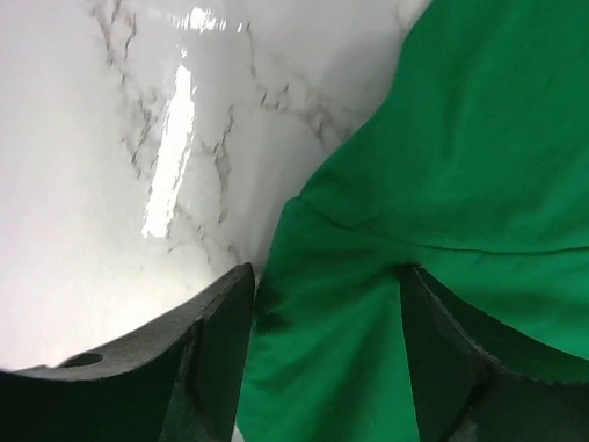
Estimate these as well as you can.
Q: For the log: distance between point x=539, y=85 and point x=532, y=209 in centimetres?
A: 4.0
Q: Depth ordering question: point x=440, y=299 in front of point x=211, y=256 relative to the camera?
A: Yes
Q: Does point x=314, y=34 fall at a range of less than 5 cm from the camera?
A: No
